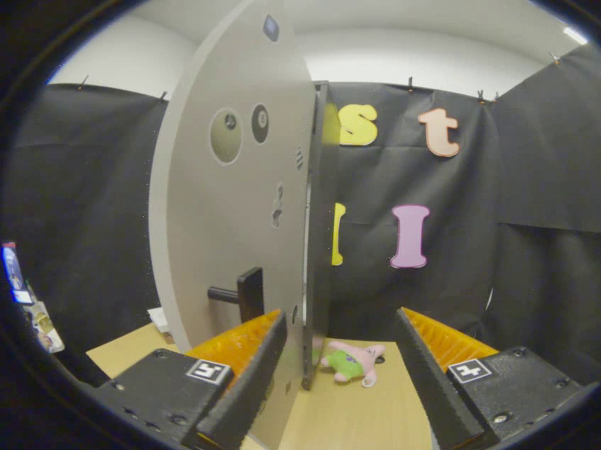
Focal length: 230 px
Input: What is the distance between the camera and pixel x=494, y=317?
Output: ~676mm.
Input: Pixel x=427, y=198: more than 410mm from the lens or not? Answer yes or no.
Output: Yes.
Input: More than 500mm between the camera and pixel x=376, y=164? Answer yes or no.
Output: Yes.
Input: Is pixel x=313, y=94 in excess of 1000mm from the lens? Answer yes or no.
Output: No.
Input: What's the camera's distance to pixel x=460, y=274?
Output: ~827mm.
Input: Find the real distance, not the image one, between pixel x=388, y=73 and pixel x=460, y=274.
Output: ~1259mm.
